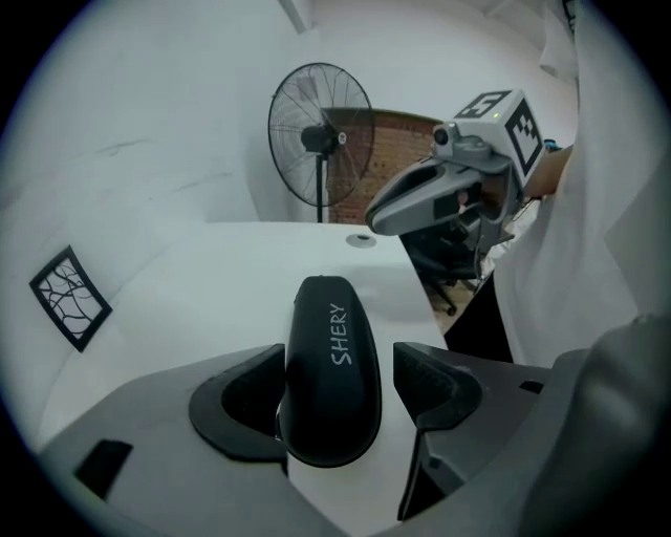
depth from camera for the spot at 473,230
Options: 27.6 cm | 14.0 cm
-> 14.0 cm
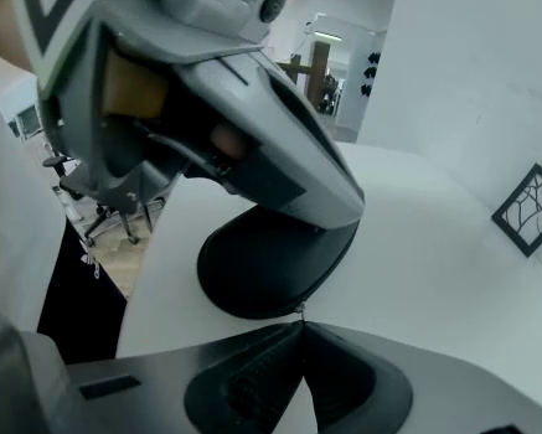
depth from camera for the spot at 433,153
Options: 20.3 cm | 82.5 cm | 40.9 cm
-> 40.9 cm
